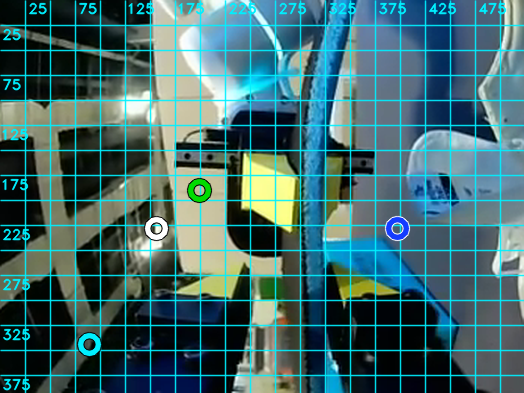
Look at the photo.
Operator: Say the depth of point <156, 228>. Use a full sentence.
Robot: Seen from the camera, point <156, 228> lies at a depth of 7.38 m.
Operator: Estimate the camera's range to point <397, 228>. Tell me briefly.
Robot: The camera's distance to point <397, 228> comes out to 0.60 m.
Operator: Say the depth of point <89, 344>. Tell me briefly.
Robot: Looking through the camera, point <89, 344> is about 5.04 m away.
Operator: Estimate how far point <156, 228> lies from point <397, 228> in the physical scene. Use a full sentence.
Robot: A string stretched from point <397, 228> to point <156, 228> would measure 7.37 m.
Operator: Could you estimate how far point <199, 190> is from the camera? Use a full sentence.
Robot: In this image, the depth of point <199, 190> is roughly 2.50 m.
